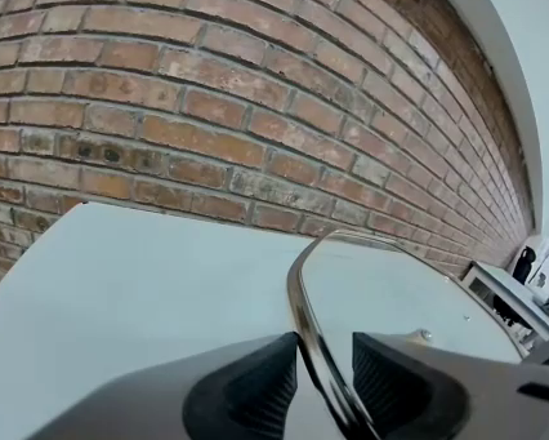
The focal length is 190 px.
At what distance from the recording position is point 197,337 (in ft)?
0.47

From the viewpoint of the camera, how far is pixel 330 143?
398mm

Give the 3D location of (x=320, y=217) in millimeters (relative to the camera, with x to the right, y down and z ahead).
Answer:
(112, -7, 473)

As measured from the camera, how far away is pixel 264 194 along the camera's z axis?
0.42 m

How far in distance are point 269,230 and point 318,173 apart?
17.2cm

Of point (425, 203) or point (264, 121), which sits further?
point (425, 203)

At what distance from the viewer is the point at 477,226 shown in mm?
684

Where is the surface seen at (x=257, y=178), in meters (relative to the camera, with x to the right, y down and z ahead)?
(-0.037, -0.084, 0.406)

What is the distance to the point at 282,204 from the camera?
44.0cm

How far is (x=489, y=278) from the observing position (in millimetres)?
716

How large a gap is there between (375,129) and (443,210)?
47.5 cm

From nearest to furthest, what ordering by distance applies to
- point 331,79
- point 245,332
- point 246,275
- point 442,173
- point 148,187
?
point 245,332
point 246,275
point 331,79
point 148,187
point 442,173

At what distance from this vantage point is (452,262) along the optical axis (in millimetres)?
767

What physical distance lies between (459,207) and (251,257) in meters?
0.85

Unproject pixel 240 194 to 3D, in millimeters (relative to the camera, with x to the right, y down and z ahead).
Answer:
(-71, -53, 414)

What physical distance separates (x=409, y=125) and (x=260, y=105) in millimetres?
368

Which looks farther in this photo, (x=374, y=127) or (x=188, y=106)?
(x=374, y=127)

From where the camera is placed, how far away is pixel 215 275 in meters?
0.21

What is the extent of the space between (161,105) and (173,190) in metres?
0.16

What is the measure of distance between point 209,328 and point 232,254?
0.11m

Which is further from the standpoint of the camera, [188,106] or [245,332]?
[188,106]

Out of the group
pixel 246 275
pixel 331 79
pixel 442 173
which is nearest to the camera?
pixel 246 275

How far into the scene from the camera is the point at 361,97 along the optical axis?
1.181ft
